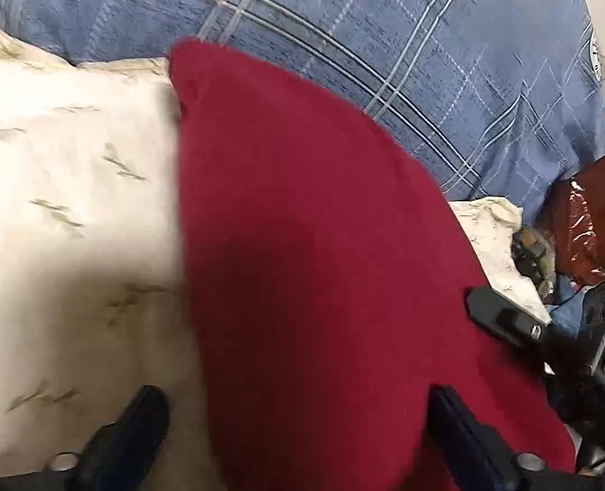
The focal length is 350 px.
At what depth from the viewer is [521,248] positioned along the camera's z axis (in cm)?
51.3

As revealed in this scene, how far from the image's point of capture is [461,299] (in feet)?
0.502

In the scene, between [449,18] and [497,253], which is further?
[497,253]

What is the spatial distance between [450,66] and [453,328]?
26.7 centimetres

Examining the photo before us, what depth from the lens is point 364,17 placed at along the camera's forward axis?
22.8 centimetres

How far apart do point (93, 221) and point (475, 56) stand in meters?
0.356

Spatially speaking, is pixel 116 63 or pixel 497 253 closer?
pixel 116 63

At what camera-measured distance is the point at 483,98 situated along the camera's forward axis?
315mm

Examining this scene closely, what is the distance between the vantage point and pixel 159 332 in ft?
0.386

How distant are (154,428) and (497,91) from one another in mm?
414

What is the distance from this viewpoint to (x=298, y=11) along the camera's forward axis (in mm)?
208

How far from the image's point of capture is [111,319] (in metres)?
0.109

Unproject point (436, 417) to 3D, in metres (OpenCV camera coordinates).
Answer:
(0.046, 0.056, 0.100)

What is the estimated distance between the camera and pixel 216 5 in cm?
18.3

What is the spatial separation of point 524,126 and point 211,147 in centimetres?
41.5

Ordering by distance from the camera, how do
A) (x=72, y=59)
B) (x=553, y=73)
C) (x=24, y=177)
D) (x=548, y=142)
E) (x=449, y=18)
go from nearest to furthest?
(x=24, y=177) → (x=72, y=59) → (x=449, y=18) → (x=553, y=73) → (x=548, y=142)

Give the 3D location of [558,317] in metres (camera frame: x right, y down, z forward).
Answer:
(0.432, 0.104, 0.457)

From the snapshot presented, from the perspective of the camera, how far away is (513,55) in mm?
286

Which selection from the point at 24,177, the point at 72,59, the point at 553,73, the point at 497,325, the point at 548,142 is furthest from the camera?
the point at 548,142

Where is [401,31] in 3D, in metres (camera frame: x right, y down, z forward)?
(0.083, -0.185, 0.246)

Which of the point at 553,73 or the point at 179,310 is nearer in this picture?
the point at 179,310

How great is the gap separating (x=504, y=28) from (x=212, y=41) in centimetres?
29.1

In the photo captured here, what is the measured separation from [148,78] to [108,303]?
0.149m
